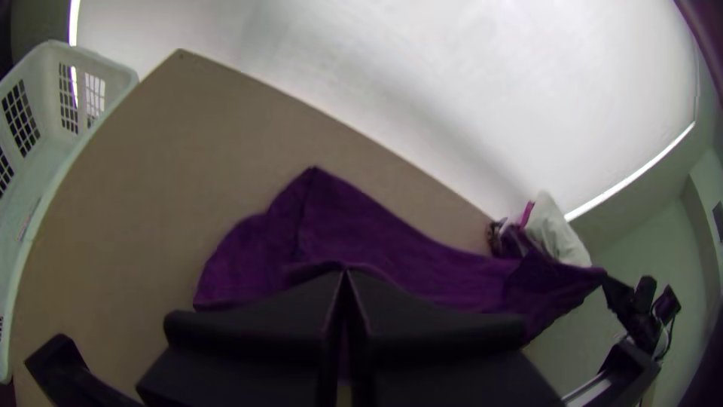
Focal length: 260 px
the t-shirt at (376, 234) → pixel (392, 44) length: 36.4 cm
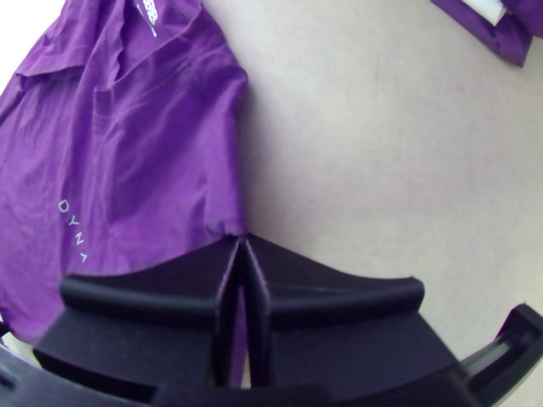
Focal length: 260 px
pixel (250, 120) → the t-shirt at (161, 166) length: 5.6 cm
